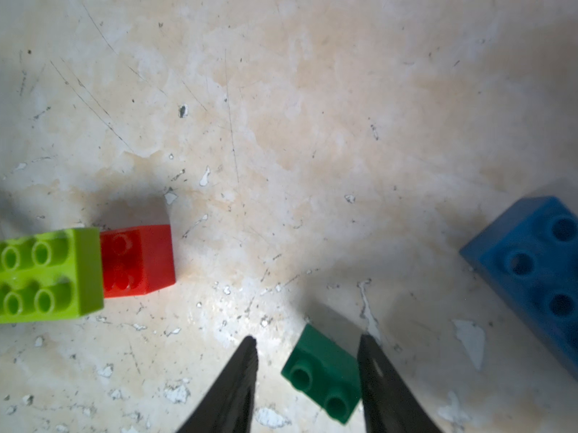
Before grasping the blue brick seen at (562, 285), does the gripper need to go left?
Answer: No
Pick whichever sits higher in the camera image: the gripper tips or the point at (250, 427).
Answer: In the camera image, the gripper tips appear higher than the point at (250, 427).
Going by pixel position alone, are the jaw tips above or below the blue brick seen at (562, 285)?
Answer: The jaw tips appear below the blue brick seen at (562, 285) in the photo.
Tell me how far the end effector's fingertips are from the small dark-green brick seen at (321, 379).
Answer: My estimate: 13 millimeters.
